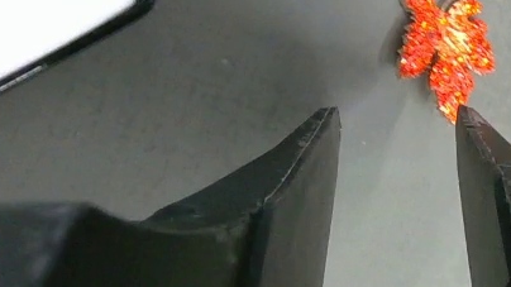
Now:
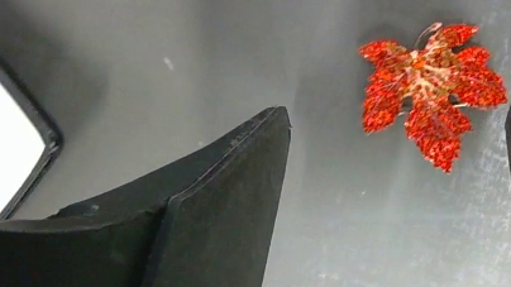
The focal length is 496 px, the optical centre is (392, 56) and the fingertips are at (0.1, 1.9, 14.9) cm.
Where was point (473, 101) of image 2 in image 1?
[476, 65]
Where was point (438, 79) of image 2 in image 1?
[457, 41]
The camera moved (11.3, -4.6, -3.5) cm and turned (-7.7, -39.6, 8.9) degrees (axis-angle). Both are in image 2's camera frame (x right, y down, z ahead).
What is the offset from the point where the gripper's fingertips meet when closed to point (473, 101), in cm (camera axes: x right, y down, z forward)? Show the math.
Match in image 1: (476, 65)
Lens distortion: small
Corrected for the turn = (476, 65) rotated by (7.7, 39.6, -8.9) degrees = (964, -75)
Disparity in x = 964 - 473 = 491 px
Pixels from centre = 964 - 392 = 572 px
Depth = (focal length * move right - pixels from centre * move ahead) / disparity = (496 * 11.3 - 572 * (-3.5)) / 491 = (5604.8 - (-2002)) / 491 = 7606.8 / 491 = 15.5 cm
Right of the camera = (x - centre x) * depth / focal length = (473 - 392) * 15.5 / 496 = 2.5 cm
Down from the camera = (y - centre y) * depth / focal length = (101 - 56) * 15.5 / 496 = 1.4 cm
From the fingertips = (right, down, depth) - fingertips = (2.5, 1.4, 15.5) - (0.1, 1.9, 14.9) = (2.4, -0.5, 0.6) cm
Between the fingers? maybe
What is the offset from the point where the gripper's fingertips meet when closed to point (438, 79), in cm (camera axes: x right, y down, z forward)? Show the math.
Match in image 1: (457, 41)
Lens distortion: small
Corrected for the turn = (457, 41) rotated by (7.7, 39.6, -8.9) degrees = (918, -103)
Disparity in x = 918 - 438 = 480 px
Pixels from centre = 918 - 392 = 526 px
Depth = (focal length * move right - pixels from centre * move ahead) / disparity = (496 * 11.3 - 526 * (-3.5)) / 480 = (5604.8 - (-1841)) / 480 = 7445.8 / 480 = 15.5 cm
Right of the camera = (x - centre x) * depth / focal length = (438 - 392) * 15.5 / 496 = 1.4 cm
Down from the camera = (y - centre y) * depth / focal length = (79 - 56) * 15.5 / 496 = 0.7 cm
From the fingertips = (right, down, depth) - fingertips = (1.4, 0.7, 15.5) - (0.1, 1.9, 14.9) = (1.3, -1.2, 0.6) cm
Between the fingers? maybe
